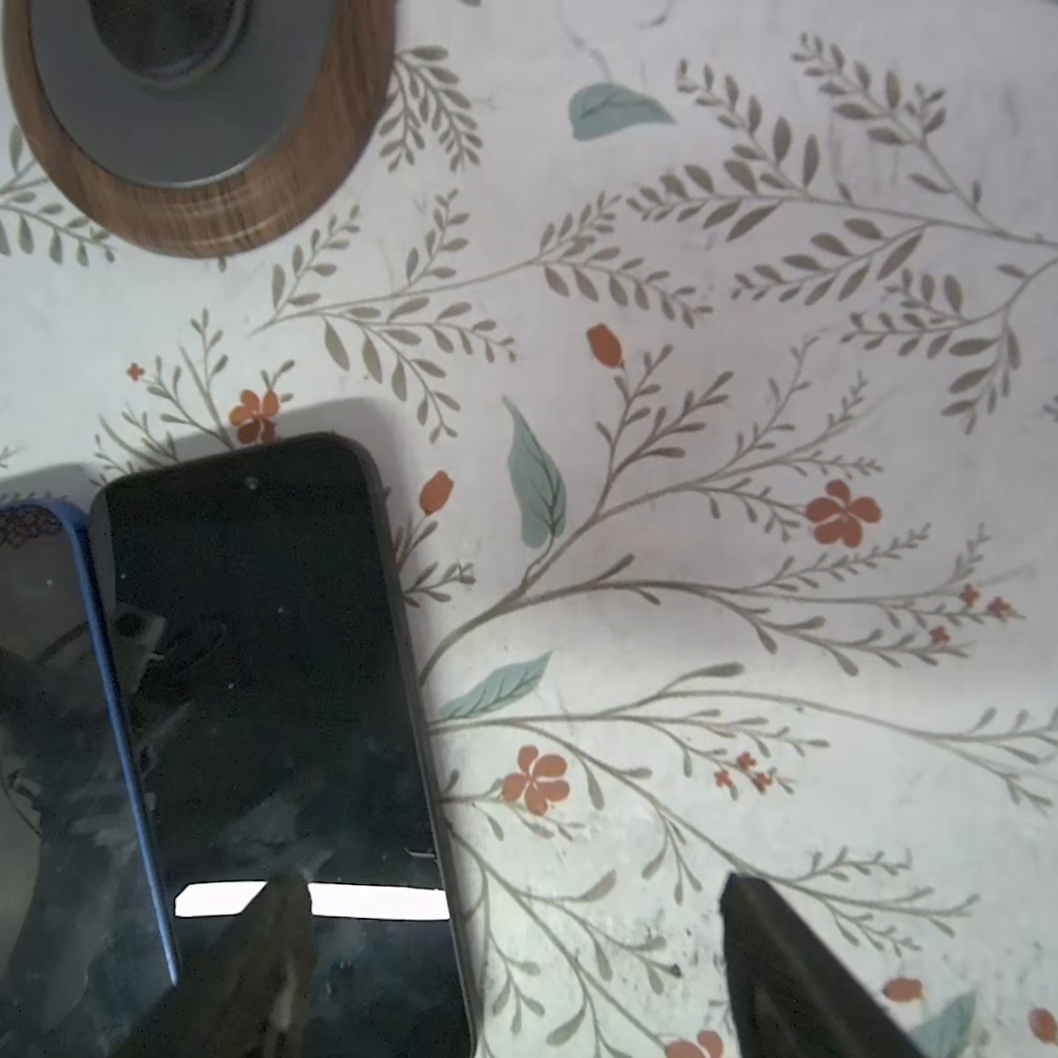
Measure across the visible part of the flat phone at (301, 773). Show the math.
Real size ≈ 7.2 cm
Endpoints: (143, 805), (429, 749)
Size in pixels = √((429 − 143)² + (805 − 749)²) = 291 px
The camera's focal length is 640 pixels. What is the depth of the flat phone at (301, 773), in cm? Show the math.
Depth = focal length × real size ÷ size in pixels = 640 × 7.2 ÷ 291 = 15.8 cm
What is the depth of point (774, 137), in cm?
13.9
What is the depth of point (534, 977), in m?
0.154
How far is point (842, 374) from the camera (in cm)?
14.0
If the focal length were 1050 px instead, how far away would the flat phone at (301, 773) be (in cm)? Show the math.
Depth = focal length × real size ÷ size in pixels = 1050 × 7.2 ÷ 291 = 26.0 cm
